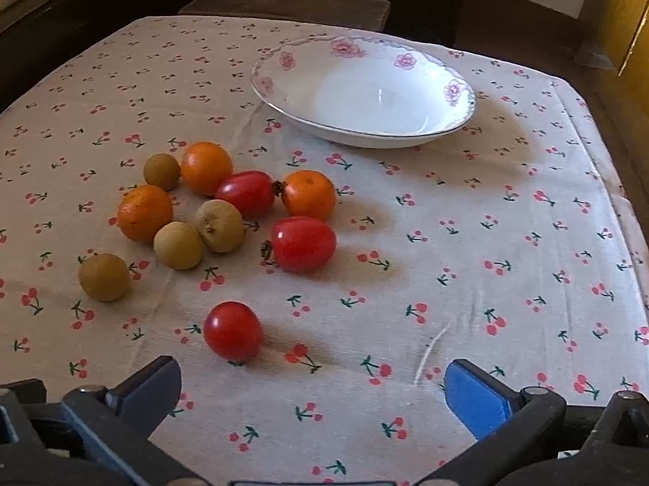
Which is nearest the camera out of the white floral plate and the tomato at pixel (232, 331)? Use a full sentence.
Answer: Looking at the white floral plate and the tomato at pixel (232, 331), what sits nearer the lens is the tomato.
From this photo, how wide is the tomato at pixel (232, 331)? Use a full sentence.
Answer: The estimated width of the tomato at pixel (232, 331) is 1.1 inches.
